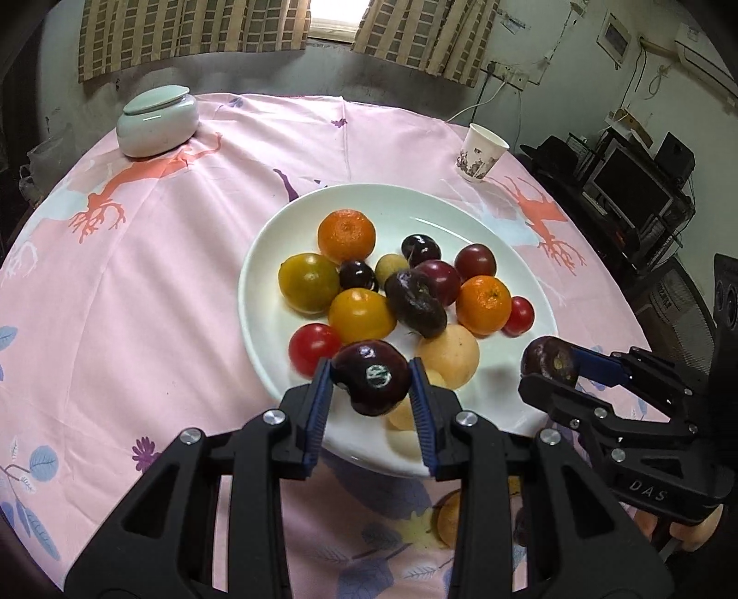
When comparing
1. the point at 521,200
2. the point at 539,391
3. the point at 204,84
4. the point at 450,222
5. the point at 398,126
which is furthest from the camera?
the point at 204,84

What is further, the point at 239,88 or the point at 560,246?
the point at 239,88

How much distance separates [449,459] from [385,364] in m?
0.047

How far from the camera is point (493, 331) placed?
20.9 centimetres

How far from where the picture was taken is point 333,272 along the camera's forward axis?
0.183 meters

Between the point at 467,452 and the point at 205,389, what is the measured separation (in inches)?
6.11

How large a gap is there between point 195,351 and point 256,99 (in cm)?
52.7

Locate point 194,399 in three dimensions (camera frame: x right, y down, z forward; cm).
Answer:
(-10.8, 6.6, 14.3)

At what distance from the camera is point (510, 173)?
477 millimetres

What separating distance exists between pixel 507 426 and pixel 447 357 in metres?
0.069

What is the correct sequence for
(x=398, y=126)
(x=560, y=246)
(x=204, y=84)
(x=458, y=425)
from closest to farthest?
(x=458, y=425) < (x=560, y=246) < (x=398, y=126) < (x=204, y=84)

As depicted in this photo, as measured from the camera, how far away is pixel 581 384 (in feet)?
0.707

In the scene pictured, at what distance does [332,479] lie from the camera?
13.7cm

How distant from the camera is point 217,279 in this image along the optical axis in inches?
7.77

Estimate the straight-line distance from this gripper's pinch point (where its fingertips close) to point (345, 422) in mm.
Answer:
46

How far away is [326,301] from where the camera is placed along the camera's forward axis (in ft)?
0.583

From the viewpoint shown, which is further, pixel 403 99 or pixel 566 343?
pixel 403 99

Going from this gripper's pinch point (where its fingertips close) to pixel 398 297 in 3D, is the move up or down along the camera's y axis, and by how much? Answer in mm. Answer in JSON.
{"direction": "up", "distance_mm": 32}

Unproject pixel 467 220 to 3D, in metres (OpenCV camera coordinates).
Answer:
(0.104, -0.076, 0.278)

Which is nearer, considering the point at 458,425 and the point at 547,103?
the point at 458,425

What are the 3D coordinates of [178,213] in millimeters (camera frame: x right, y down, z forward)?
(-187, -78, 226)

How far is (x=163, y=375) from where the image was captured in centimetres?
14.4

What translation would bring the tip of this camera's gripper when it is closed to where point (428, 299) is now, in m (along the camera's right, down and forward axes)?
(0.035, -0.030, 0.034)

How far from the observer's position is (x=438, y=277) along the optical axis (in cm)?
20.0

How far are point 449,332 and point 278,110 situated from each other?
1.575 feet

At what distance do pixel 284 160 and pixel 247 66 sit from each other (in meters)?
0.806

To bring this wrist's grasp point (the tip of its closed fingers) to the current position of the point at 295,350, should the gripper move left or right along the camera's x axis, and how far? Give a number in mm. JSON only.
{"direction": "left", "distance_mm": 40}
